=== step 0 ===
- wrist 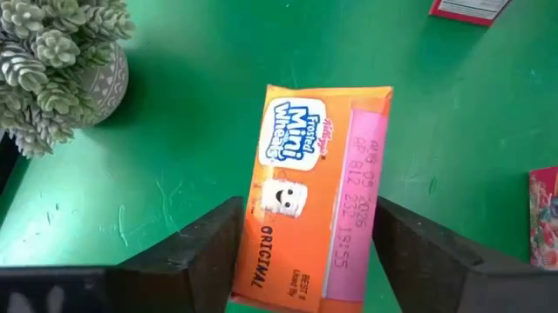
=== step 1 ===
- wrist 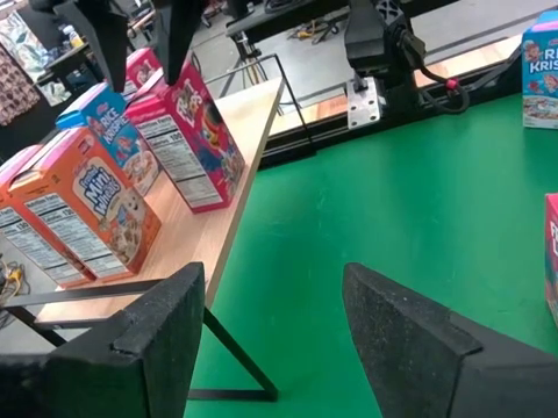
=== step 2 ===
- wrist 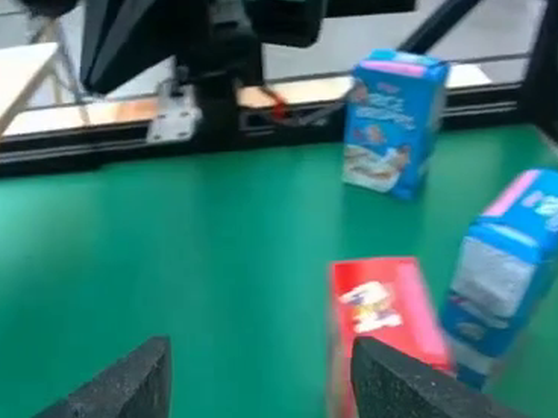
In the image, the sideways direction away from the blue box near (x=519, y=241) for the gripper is left.
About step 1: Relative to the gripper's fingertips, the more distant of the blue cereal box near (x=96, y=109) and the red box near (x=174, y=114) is the blue cereal box.
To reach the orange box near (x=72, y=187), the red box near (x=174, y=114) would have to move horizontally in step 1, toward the left.
